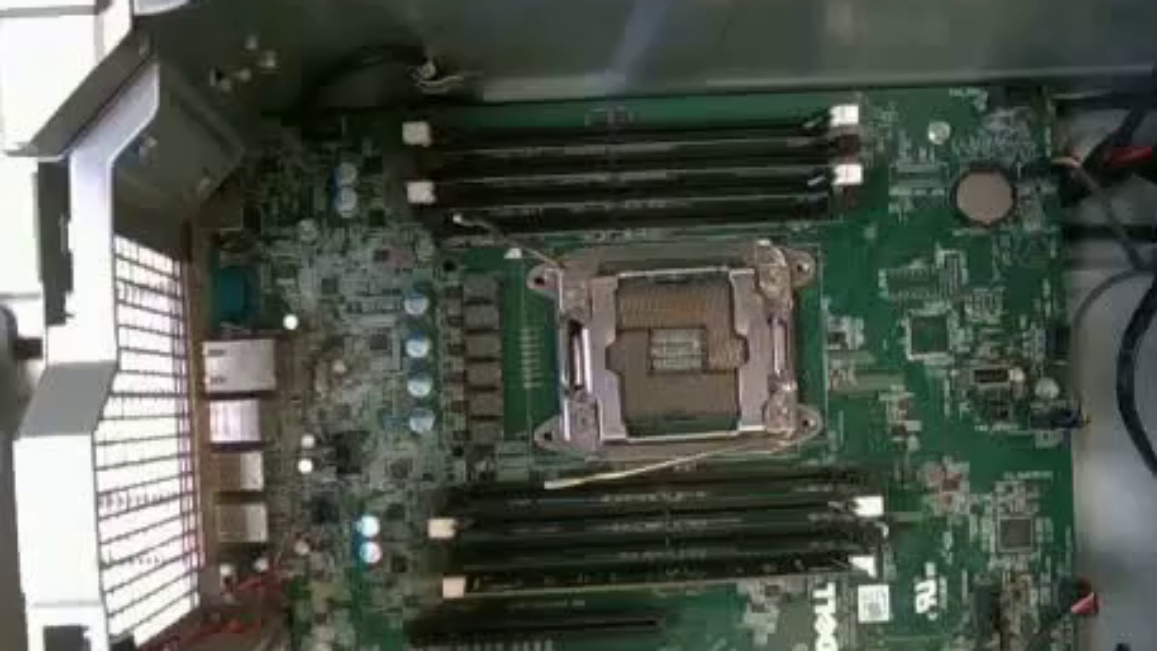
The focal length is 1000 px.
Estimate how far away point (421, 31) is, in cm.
28.4
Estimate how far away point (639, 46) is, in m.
0.307
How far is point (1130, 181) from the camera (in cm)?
35.8
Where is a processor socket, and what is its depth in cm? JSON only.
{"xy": [674, 333], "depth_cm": 35.5}
